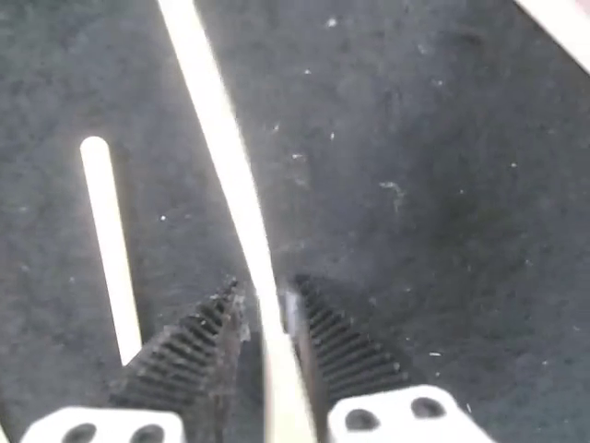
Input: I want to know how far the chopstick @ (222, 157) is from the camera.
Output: 10.7cm
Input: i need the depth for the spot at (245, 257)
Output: 11.8cm
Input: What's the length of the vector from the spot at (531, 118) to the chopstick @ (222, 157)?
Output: 8.5cm
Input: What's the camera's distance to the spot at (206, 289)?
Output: 12.0cm
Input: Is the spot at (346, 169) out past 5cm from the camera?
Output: yes
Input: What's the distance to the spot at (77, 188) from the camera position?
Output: 10.4cm
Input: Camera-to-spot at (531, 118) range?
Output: 11.6cm
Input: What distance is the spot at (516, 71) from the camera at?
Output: 10.9cm
